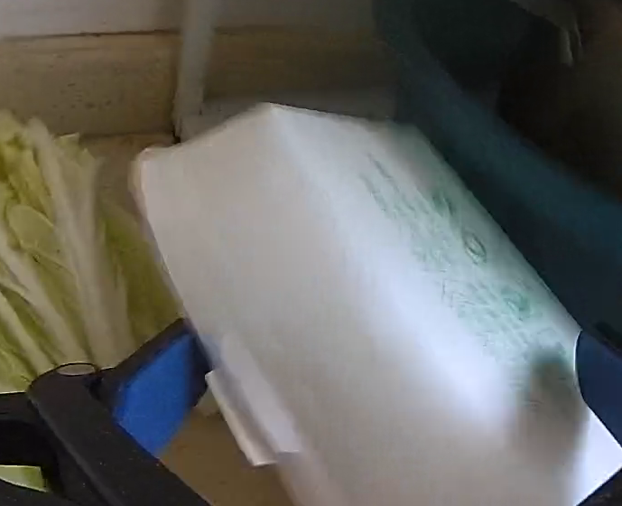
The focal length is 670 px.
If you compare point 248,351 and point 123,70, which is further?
point 123,70

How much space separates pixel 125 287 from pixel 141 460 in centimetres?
13.3

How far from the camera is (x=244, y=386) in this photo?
114 mm

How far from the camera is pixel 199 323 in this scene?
0.123 metres

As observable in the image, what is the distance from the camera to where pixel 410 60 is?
19.0cm

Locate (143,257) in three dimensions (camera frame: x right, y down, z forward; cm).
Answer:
(-5.3, 0.2, 21.1)

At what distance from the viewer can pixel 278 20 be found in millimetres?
278

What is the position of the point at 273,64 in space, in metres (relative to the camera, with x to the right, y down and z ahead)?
(-0.017, -0.082, 0.291)

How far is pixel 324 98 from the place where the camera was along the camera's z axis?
29.8cm

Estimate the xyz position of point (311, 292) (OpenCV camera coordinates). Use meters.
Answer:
(0.000, 0.007, 0.118)

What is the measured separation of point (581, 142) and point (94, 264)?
16.4cm

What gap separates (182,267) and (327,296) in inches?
1.15

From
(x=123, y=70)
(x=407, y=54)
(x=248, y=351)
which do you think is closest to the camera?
(x=248, y=351)

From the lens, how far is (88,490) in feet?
0.235

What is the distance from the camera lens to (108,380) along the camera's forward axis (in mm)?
96

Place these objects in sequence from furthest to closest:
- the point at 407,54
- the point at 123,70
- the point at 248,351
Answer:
the point at 123,70, the point at 407,54, the point at 248,351

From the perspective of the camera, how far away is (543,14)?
0.213 m

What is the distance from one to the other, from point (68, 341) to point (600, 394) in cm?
14.0

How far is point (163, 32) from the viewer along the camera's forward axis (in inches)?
10.63

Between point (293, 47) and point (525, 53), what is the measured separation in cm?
10.7

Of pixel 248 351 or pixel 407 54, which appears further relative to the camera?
pixel 407 54

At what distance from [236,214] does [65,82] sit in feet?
0.558
